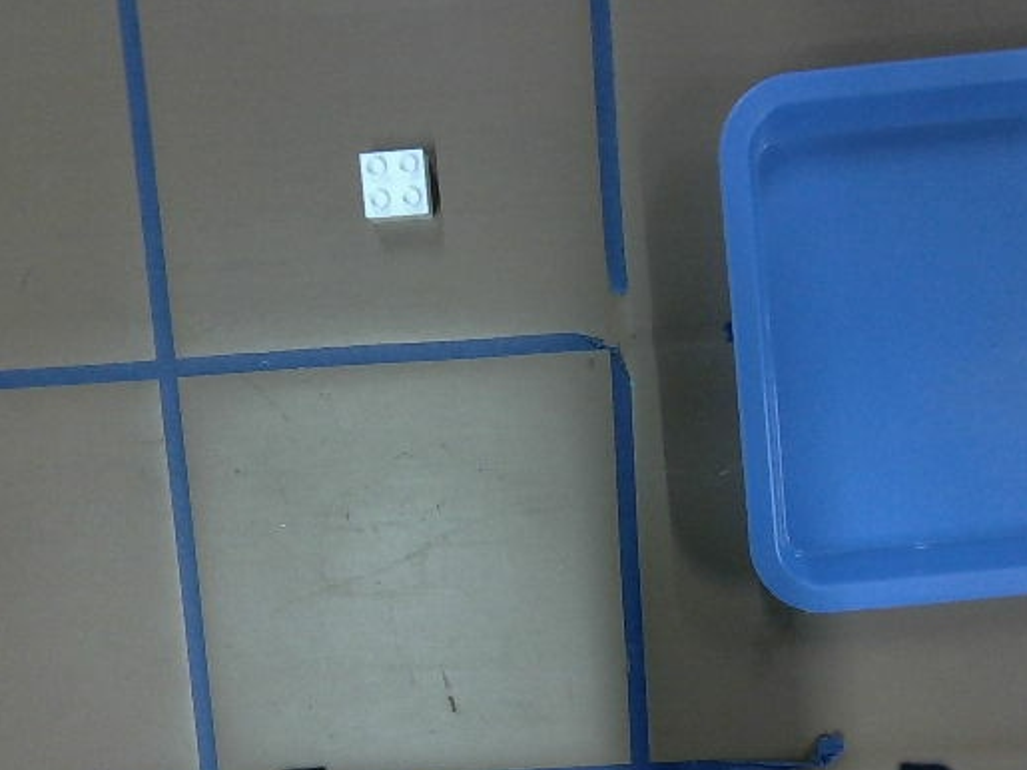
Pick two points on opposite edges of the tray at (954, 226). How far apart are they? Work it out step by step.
True span ≈ 26.5 cm
Opposite edges: (945, 57), (987, 594)
Apparent span = √((987 - 945)² + (594 - 57)²) = 539 px
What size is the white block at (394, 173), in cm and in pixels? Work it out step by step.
True span ≈ 3.5 cm
Opposite edges: (392, 149), (399, 219)
Apparent span = √((399 - 392)² + (219 - 149)²) = 70 px
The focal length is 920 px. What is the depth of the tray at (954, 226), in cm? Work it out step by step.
Depth = focal length × true span / apparent span = 920 × 26.5 / 539 = 45.2 cm
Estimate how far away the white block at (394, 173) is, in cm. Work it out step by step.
Depth = focal length × true span / apparent span = 920 × 3.5 / 70 = 46.0 cm
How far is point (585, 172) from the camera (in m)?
0.48
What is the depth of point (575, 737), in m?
0.52
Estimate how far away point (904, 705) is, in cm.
50.9
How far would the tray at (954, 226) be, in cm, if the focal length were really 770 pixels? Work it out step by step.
Depth = focal length × true span / apparent span = 770 × 26.5 / 539 = 37.9 cm
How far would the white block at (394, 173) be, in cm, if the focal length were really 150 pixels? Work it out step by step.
Depth = focal length × true span / apparent span = 150 × 3.5 / 70 = 7.5 cm
